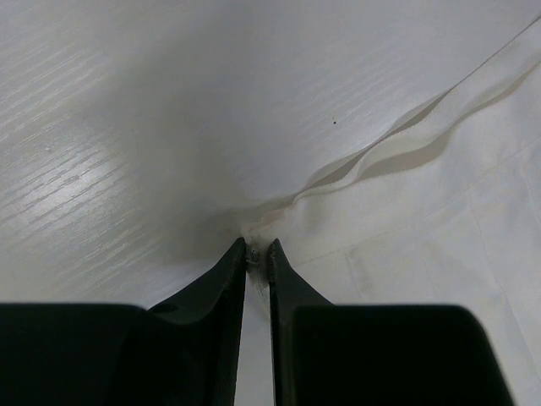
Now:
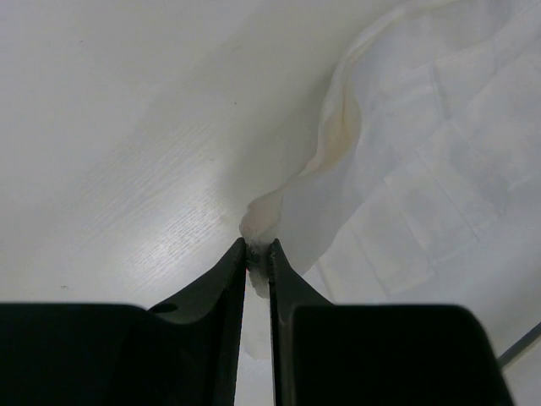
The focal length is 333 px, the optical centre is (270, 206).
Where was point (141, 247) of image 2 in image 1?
out of view
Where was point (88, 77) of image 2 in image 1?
out of view
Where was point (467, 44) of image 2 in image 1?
out of view
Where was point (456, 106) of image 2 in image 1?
out of view
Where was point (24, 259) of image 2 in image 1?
out of view
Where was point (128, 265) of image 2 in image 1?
out of view
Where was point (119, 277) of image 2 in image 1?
out of view
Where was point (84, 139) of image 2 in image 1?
out of view
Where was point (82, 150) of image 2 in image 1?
out of view
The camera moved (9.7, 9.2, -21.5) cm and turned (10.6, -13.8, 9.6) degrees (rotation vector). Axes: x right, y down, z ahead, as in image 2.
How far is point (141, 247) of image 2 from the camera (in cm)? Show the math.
Match in image 1: out of view, so can't triangulate
Estimated depth ~ 36.4 cm
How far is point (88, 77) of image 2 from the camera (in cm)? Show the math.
Match in image 1: out of view, so can't triangulate
Estimated depth ~ 34.1 cm
